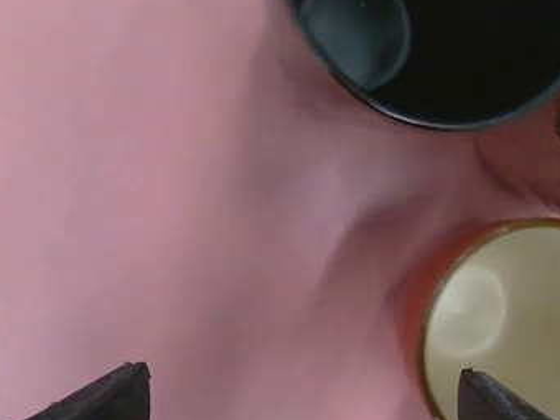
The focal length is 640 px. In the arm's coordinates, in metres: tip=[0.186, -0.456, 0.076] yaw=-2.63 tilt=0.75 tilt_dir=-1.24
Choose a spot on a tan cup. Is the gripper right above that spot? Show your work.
Tan cup: at (534, 303)
Going straight down, the gripper lands at: (279, 333)
Error right in the picture ≈ 0.078 m
Error up in the picture ≈ 0.010 m
Picture right, in the arm's axes = (cos(yaw), sin(yaw)) = (cos(-2.63), sin(-2.63)) = (-0.872, -0.490)
Picture up, in the arm's axes = (-sin(yaw), cos(yaw)) = (0.490, -0.872)
Move = error right · picture right + error up · picture up = 0.078 · (-0.872, -0.490) + 0.010 · (0.490, -0.872) = (-0.063, -0.047) m
Goal = tip + move = (0.186, -0.456) + (-0.063, -0.047) = (0.123, -0.503) m
Length of the move = √((-0.063)² + (-0.047)²) = 0.079 m
Lined up (within 0.02 m)? 0.079 ≥ 0.02, so no
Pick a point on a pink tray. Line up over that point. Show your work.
Pink tray: at (66, 180)
Going straight down, the gripper lands at: (279, 333)
Error right in the picture ≈ -0.063 m
Error up in the picture ≈ 0.048 m
Picture right, in the arm's axes = (cos(yaw), sin(yaw)) = (cos(-2.63), sin(-2.63)) = (-0.872, -0.490)
Picture up, in the arm's axes = (-sin(yaw), cos(yaw)) = (0.490, -0.872)
Move = error right · picture right + error up · picture up = -0.063 · (-0.872, -0.490) + 0.048 · (0.490, -0.872) = (0.078, -0.011) m
Goal = tip + move = (0.186, -0.456) + (0.078, -0.011) = (0.264, -0.467) m
Length of the move = √(0.078² + (-0.011)²) = 0.079 m
Lined up before the move (within 0.02 m)? 0.079 ≥ 0.02, so no
